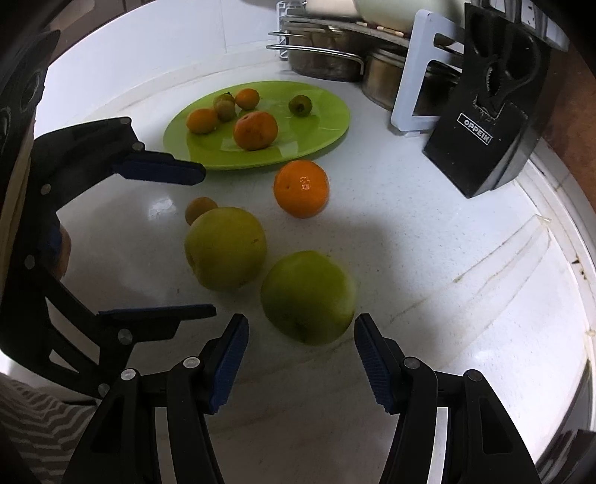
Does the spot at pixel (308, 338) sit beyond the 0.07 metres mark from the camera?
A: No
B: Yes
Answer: B: Yes
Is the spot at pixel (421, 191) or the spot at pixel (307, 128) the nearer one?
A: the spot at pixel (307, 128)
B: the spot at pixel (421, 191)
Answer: B: the spot at pixel (421, 191)
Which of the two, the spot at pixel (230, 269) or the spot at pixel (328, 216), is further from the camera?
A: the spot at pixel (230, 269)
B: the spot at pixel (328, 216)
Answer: B: the spot at pixel (328, 216)
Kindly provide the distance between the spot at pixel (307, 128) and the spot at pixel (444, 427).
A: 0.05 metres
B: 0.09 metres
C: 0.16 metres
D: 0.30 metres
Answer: D: 0.30 metres
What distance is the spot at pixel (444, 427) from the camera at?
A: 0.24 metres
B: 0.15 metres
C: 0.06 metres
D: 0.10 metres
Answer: D: 0.10 metres
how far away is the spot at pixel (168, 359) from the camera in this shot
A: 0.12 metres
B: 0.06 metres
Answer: A: 0.12 metres
